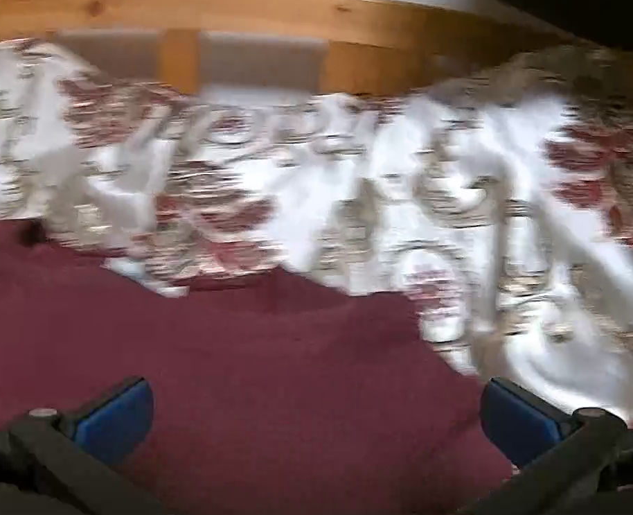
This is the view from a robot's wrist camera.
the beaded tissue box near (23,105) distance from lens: no beaded tissue box visible
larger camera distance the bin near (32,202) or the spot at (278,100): not in view
3D distance between the spot at (415,345) and the maroon garment near (104,332): 17.6 centimeters
